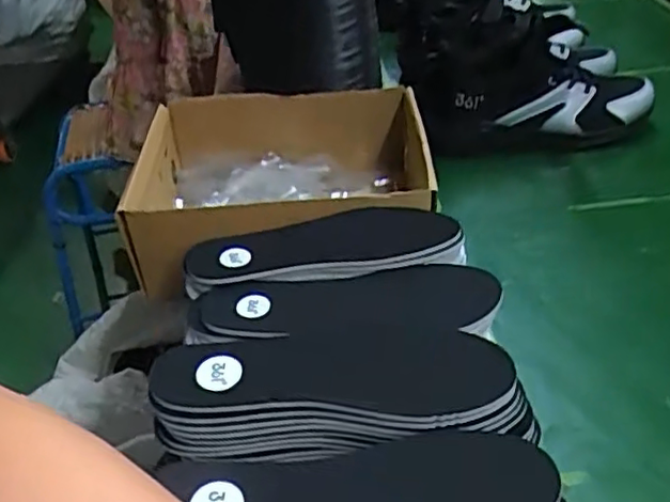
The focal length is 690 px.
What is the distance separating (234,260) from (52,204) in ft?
3.201

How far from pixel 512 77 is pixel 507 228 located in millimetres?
291

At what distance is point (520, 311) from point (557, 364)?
73 millimetres

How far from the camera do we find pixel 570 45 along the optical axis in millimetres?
1007

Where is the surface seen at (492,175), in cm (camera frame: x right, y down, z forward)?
(19.0, -9.1, 84.0)

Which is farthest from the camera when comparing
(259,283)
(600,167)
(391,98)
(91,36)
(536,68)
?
(91,36)

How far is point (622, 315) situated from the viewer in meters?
0.599

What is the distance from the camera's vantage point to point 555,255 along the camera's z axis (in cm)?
70.1

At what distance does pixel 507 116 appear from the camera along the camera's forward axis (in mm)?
854

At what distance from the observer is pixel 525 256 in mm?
701

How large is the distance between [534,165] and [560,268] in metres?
0.223

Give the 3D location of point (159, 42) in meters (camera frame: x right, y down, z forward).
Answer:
(-0.299, -0.356, 1.174)

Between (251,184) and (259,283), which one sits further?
(251,184)

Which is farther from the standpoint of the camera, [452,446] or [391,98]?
[391,98]

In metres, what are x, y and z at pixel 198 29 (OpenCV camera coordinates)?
(-0.227, -0.368, 1.145)

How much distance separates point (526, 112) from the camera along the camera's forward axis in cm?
85.8

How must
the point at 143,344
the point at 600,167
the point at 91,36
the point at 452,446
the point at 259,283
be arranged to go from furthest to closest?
1. the point at 91,36
2. the point at 143,344
3. the point at 600,167
4. the point at 259,283
5. the point at 452,446

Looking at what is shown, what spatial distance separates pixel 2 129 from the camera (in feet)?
6.964

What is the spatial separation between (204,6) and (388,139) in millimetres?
556

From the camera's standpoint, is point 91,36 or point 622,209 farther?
point 91,36

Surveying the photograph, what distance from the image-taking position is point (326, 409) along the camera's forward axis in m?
0.390

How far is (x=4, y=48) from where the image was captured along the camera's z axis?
2.214 meters

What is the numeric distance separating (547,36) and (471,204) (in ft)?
1.017
